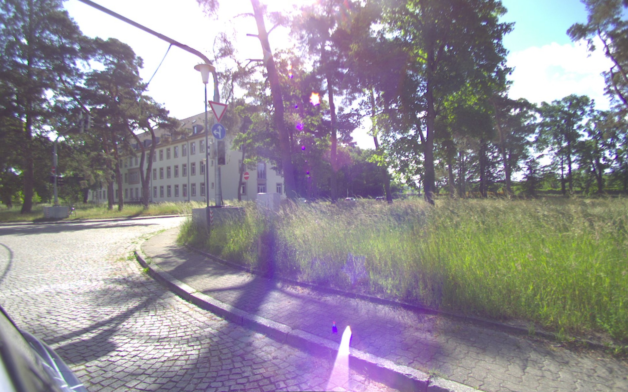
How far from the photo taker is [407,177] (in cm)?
2218

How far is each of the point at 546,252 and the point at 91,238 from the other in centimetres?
1480

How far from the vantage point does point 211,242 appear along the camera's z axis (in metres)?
8.73

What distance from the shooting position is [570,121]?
7916 cm

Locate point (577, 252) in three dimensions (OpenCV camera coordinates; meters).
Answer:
(2.95, 0.62, 3.59)

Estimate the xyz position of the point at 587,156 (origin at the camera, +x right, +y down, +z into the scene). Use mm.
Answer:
(67266, -8899, 78890)

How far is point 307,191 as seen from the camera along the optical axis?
47.8 m

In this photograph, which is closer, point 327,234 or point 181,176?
point 327,234

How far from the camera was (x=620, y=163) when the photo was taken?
247 feet

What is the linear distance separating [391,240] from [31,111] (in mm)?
39133

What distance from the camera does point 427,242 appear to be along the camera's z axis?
4758mm

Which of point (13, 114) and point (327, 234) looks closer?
point (327, 234)

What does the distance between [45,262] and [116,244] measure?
345 cm

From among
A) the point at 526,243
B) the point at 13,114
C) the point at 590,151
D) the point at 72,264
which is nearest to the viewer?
the point at 526,243

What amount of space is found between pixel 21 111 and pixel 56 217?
9.85m

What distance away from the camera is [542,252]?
389cm

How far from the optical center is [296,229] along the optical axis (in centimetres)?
667

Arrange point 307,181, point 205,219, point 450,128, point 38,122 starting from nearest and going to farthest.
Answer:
1. point 205,219
2. point 450,128
3. point 38,122
4. point 307,181

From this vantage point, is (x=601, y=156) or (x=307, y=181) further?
(x=601, y=156)

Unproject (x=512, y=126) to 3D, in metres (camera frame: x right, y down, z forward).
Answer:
(26.19, -8.60, 41.99)

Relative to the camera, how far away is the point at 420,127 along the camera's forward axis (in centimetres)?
1959

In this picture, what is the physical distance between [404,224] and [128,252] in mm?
7993

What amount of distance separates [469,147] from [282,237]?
4686 cm
